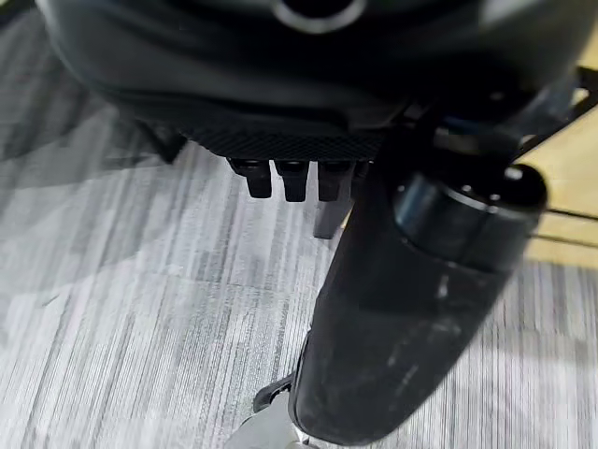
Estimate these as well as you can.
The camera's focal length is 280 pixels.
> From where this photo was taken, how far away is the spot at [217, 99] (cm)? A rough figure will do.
5
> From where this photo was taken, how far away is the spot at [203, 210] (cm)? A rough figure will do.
60
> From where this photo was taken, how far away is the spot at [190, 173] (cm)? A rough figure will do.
62
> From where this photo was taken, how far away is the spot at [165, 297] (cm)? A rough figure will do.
55
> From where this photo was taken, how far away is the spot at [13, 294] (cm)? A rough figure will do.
53
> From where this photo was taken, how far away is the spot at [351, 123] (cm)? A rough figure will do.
6
